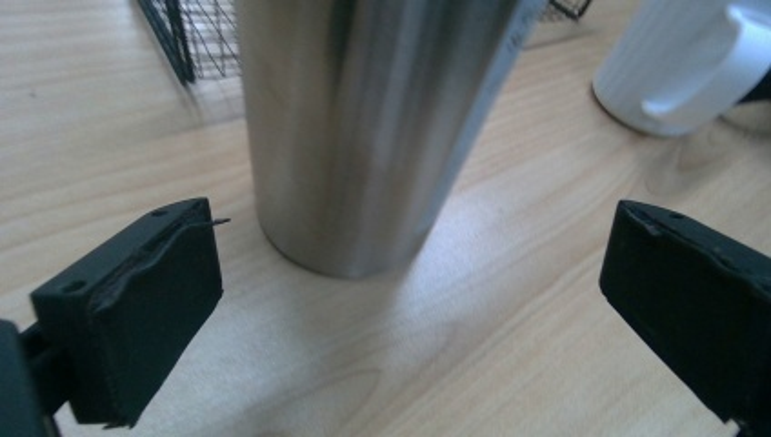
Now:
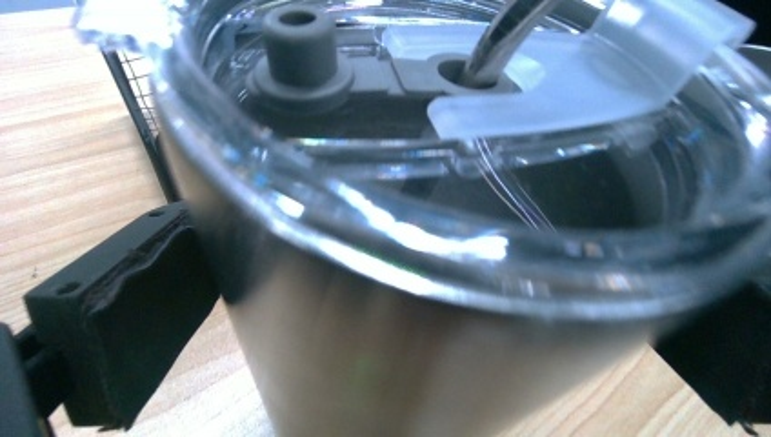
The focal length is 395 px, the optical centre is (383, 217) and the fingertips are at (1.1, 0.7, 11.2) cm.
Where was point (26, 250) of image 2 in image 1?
[24, 76]
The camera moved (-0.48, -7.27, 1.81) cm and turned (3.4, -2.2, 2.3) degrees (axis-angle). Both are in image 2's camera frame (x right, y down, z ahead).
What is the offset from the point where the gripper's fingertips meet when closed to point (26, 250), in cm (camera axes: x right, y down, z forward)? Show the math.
In image 1: (24, 76)
Lens distortion: small
Without the rotation = (24, 76) rotated by (-3.4, 2.2, -2.3) degrees = (52, 119)
Shift in y = 119 - 250 = -131 px
Pixels from centre = 119 - 217 = -98 px
Depth = (focal length × move down - pixels from centre × move ahead) / shift = (395 × (-7.27) - (-98) × 1.81) / (-131) = (-2871.65 - (-177.38)) / (-131) = -2694.27 / (-131) = 20.6 cm
Right of the camera ≈ -18.9 cm
Down from the camera ≈ 1.7 cm
From the fingertips = (right, down, depth) - fingertips = (-18.9, 1.7, 20.6) - (1.1, 0.7, 11.2) = (-20.0, 1.0, 9.4) cm
If I closed now, would that point be between the fingertips? no
